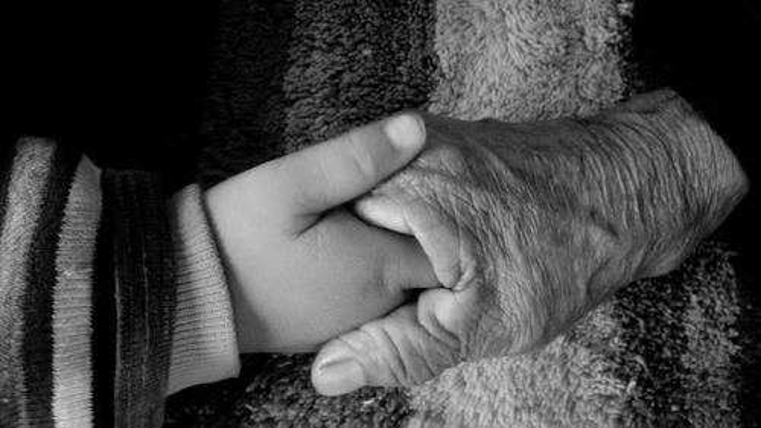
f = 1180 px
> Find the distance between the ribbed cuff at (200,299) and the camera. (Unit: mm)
367 mm
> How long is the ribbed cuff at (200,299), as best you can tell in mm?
62 mm
